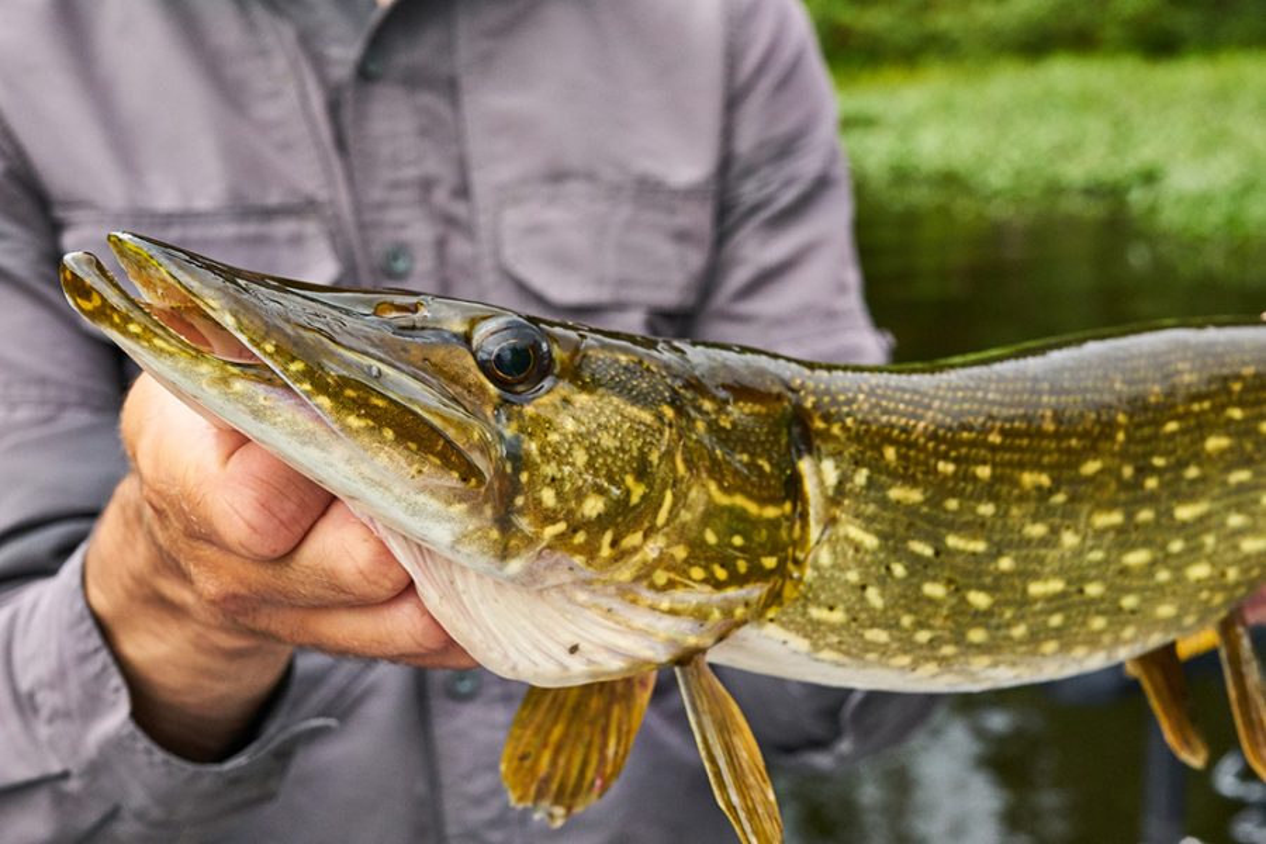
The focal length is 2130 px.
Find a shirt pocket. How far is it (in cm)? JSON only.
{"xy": [220, 237], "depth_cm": 76.8}
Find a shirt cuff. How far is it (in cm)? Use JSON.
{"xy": [111, 729], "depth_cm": 66.0}
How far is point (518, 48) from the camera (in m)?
0.808
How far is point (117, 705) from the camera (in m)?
0.657
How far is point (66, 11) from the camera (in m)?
0.750
